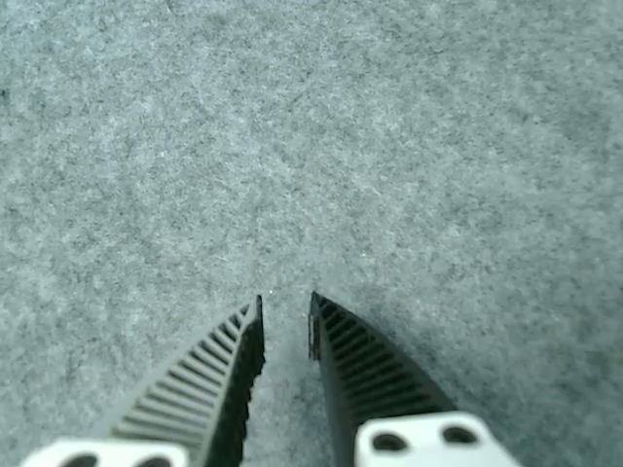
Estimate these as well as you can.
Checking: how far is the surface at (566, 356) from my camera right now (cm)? about 15.8 centimetres
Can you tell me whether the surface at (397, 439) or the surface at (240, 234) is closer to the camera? the surface at (397, 439)
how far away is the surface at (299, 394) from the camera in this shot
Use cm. about 16.1 centimetres
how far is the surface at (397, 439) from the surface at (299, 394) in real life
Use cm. about 9.5 centimetres
